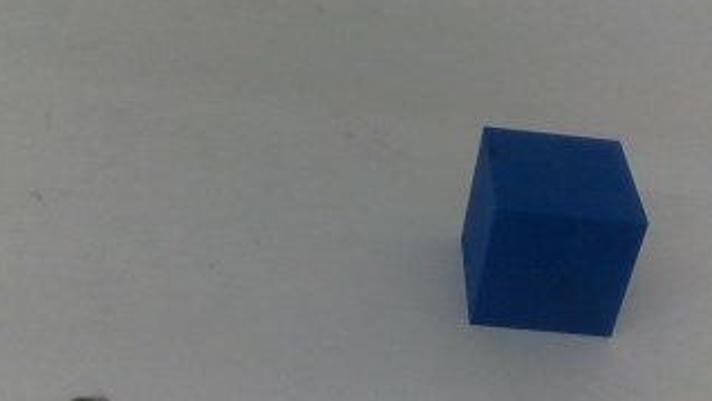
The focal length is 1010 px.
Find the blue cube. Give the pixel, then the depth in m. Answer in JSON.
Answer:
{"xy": [554, 229], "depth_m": 0.330}

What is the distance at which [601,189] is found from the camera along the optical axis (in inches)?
13.43

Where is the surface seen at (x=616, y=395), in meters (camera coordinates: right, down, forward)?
(0.088, 0.066, 0.339)

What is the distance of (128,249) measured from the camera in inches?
14.64

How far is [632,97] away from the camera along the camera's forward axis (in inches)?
20.19

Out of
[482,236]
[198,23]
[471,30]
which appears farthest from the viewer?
[471,30]

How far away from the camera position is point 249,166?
1.388 feet

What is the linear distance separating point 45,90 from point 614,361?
26.7 cm

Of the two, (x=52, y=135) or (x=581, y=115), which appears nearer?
(x=52, y=135)

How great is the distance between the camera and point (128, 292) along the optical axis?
1.161 feet

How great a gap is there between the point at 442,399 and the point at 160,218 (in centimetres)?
13.2

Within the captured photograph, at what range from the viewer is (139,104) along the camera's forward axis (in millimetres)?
450

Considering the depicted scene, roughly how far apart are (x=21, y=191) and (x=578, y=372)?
21.8 centimetres

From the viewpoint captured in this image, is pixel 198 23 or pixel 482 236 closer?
pixel 482 236

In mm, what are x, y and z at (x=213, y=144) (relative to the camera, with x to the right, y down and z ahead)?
(-60, -24, 432)

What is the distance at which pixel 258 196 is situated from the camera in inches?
16.01

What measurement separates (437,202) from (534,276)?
0.269ft

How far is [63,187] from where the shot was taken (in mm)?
397
